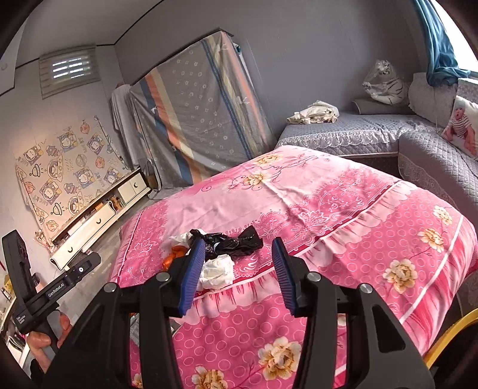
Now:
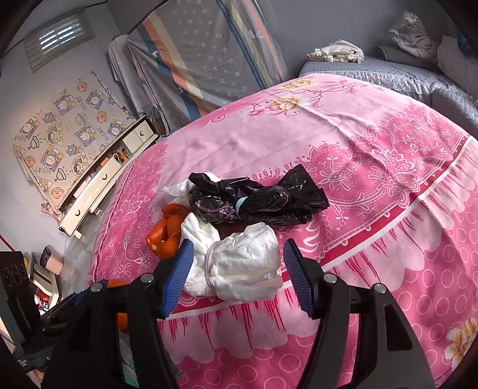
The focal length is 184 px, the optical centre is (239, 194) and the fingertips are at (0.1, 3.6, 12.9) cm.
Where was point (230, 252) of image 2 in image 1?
[209, 265]
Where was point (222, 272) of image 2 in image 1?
[205, 275]
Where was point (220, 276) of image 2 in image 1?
[204, 277]
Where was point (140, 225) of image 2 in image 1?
[153, 259]
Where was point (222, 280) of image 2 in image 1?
[205, 279]
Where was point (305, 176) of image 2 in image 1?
[253, 231]
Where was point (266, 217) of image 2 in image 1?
[228, 251]
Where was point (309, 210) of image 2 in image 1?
[248, 247]
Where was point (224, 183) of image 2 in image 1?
[208, 235]
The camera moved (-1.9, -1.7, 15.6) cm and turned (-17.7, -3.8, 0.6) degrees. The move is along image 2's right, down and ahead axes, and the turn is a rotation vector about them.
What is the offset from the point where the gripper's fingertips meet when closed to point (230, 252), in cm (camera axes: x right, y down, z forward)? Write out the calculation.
In image 1: (209, 265)
Lens distortion: too large to triangulate
Estimated depth ≈ 12.0 cm
Right of the camera = (x - centre x) · depth / focal length = (230 - 239) · 12.0 / 184 = -0.6 cm
Down from the camera = (y - centre y) · depth / focal length = (252 - 194) · 12.0 / 184 = 3.8 cm
Offset = (right, down, depth) - fingertips = (-0.6, 3.8, 12.0) - (0.1, 3.6, 12.9) = (-0.7, 0.2, -0.9) cm
Is that point where the fingertips would close? yes
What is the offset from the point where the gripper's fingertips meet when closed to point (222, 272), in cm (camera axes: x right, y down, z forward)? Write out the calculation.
In image 1: (205, 275)
Lens distortion: too large to triangulate
Estimated depth ≈ 11.8 cm
Right of the camera ≈ -1.2 cm
Down from the camera ≈ 5.3 cm
Offset = (right, down, depth) - fingertips = (-1.2, 5.3, 11.8) - (0.1, 3.6, 12.9) = (-1.3, 1.7, -1.1) cm
Is that point where the fingertips would close? maybe
